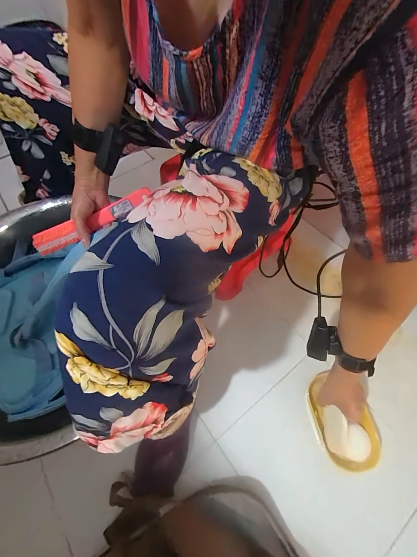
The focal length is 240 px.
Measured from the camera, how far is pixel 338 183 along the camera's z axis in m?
0.17

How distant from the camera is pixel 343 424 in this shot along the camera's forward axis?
467 millimetres

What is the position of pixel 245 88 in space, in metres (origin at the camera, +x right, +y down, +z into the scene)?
(0.029, -0.150, 0.191)

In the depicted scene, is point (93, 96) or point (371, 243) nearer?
point (371, 243)

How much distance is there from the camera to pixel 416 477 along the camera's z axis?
463 mm

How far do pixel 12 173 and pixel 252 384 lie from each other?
1348mm

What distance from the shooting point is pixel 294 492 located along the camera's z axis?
17.66 inches

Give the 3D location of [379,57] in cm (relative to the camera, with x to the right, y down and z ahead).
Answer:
(7.8, -10.1, 11.1)

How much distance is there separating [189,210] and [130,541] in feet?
1.76

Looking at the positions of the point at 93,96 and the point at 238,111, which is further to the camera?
the point at 93,96

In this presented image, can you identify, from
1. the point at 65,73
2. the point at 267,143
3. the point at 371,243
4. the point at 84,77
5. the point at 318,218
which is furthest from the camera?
the point at 318,218

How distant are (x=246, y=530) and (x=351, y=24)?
618 millimetres

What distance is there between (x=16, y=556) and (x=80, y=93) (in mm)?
876

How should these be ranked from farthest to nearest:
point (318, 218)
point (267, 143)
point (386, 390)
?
point (318, 218)
point (386, 390)
point (267, 143)

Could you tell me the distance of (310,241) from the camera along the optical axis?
2.280 feet

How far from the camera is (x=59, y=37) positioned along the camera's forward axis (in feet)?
1.37

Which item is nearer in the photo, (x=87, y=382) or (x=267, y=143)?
(x=87, y=382)

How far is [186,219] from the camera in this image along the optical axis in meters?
0.18

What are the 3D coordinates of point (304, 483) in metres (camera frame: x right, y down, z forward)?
(0.180, 0.386, 0.457)

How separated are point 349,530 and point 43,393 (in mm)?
599

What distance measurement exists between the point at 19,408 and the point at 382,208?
0.61 metres

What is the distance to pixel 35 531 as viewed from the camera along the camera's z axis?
52.8cm

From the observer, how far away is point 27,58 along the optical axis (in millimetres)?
414
